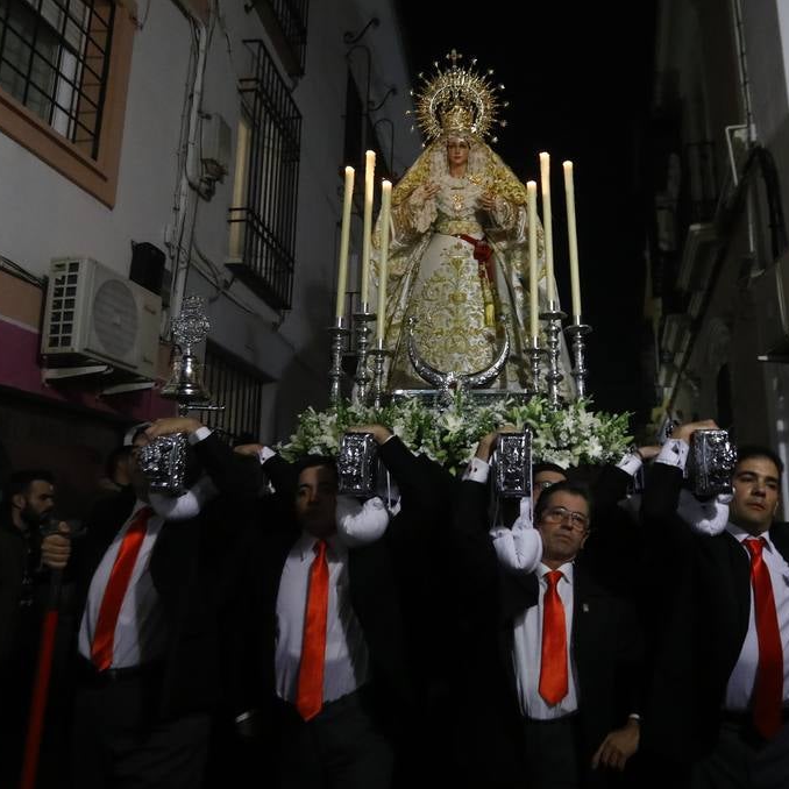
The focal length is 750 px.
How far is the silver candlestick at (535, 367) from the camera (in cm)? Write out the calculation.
Opposite edges: (535, 345), (535, 393)
Real span ≈ 25.2 cm
Span in pixels = 393 − 345 = 48 px
Distance from the camera = focal length × real span ÷ span in pixels = 750 × 25.2 ÷ 48 = 393.8 cm
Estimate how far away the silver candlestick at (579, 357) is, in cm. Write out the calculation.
Opposite edges: (583, 324), (577, 399)
Real span ≈ 37.5 cm
Span in pixels = √((583 − 577)² + (399 − 324)²) = 75 px
Distance from the camera = focal length × real span ÷ span in pixels = 750 × 37.5 ÷ 75 = 375.0 cm
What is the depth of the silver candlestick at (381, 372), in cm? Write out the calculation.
Opposite edges: (380, 347), (380, 405)
Real span ≈ 30.8 cm
Span in pixels = 405 − 347 = 58 px
Distance from the camera = focal length × real span ÷ span in pixels = 750 × 30.8 ÷ 58 = 398.3 cm
